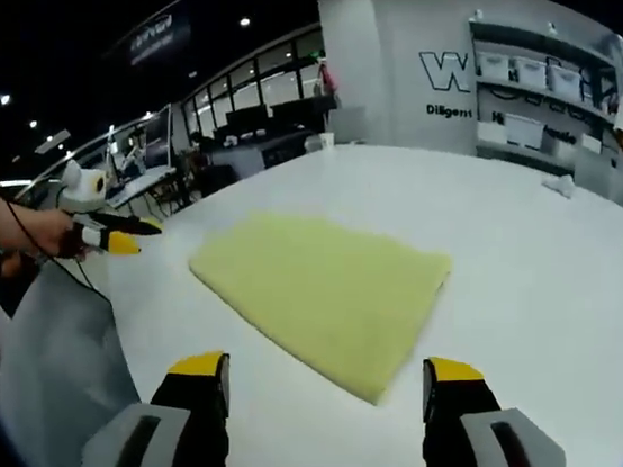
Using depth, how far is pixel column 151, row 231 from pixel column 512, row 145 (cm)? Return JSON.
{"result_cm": 223.8}

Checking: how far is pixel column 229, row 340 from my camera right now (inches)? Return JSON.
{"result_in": 9.4}

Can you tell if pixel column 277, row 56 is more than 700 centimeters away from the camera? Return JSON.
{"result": false}

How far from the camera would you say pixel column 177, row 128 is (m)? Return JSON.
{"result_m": 5.196}

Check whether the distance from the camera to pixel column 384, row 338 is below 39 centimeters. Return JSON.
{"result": true}

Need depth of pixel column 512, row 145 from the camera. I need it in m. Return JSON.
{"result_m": 1.321}

